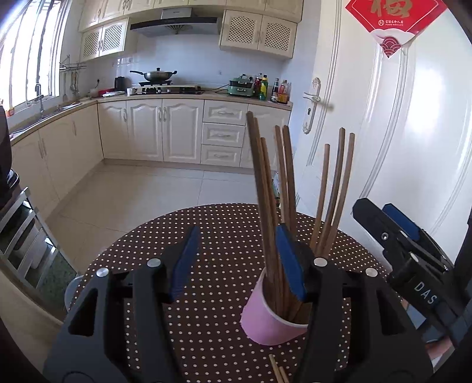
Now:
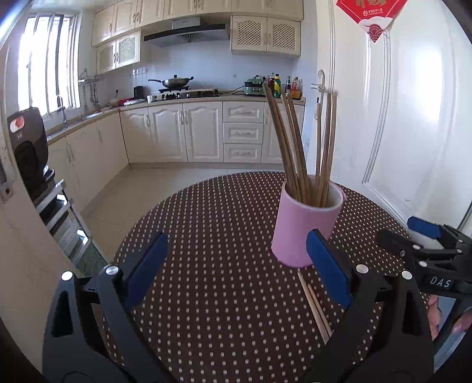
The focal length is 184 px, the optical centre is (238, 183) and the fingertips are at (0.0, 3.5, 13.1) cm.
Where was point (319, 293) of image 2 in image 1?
[291, 372]
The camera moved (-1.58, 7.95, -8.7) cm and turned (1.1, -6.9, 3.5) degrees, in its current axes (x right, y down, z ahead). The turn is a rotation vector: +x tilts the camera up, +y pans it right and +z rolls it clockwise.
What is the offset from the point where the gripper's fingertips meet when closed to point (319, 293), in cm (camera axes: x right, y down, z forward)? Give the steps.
In image 1: (291, 372)
Lens distortion: too large to triangulate
Estimated depth ≈ 19.5 cm
Right of the camera ≈ 10.9 cm
Down from the camera ≈ 14.8 cm
Offset = (right, down, depth) - fingertips = (10.9, 14.8, 19.5) - (0.0, 3.5, 13.1) = (10.9, 11.3, 6.4) cm
Between the fingers? no
